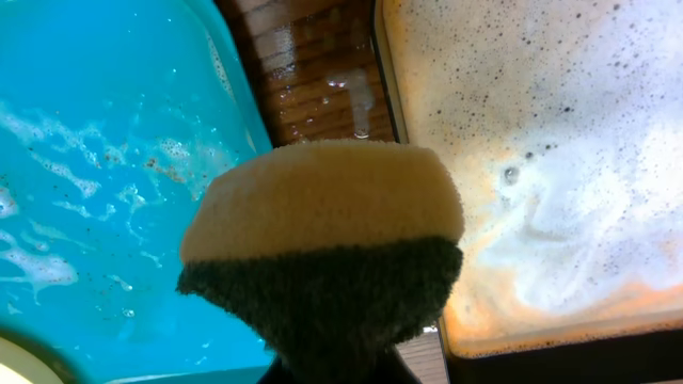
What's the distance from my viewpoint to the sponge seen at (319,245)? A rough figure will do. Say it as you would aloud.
Sixty-nine millimetres.

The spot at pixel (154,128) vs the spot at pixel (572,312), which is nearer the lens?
The spot at pixel (154,128).

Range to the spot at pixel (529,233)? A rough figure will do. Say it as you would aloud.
One hundred eighty-eight millimetres.

